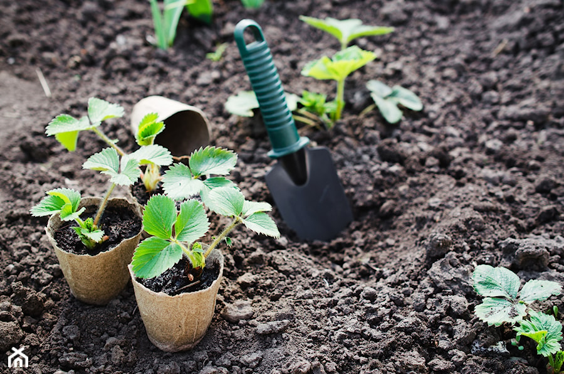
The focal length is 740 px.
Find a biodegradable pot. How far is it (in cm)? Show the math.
Position in the image: (97, 267)
Edges: (91, 303), (101, 199)
Apparent size = √((101 - 91)² + (303 - 199)²) = 104 px
Real size ≈ 8.3 cm
Depth = focal length · real size / apparent size = 740 · 8.3 / 104 = 59.1 cm
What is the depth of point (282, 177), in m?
0.74
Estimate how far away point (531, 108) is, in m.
0.80
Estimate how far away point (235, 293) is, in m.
0.63
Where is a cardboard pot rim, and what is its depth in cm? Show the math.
Position in the image: (89, 203)
Edges: (49, 236), (140, 209)
Apparent size = √((140 - 49)² + (236 - 209)²) = 95 px
Real size ≈ 7.8 cm
Depth = focal length · real size / apparent size = 740 · 7.8 / 95 = 60.8 cm
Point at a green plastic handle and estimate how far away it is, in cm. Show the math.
Position in the image: (268, 91)
Edges: (243, 19), (289, 154)
Apparent size = √((289 - 243)² + (154 - 19)²) = 143 px
Real size ≈ 13.5 cm
Depth = focal length · real size / apparent size = 740 · 13.5 / 143 = 69.9 cm
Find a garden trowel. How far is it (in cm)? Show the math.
Position in the image: (297, 162)
Edges: (240, 21), (327, 240)
Apparent size = √((327 - 240)² + (240 - 21)²) = 236 px
Real size ≈ 23.4 cm
Depth = focal length · real size / apparent size = 740 · 23.4 / 236 = 73.4 cm
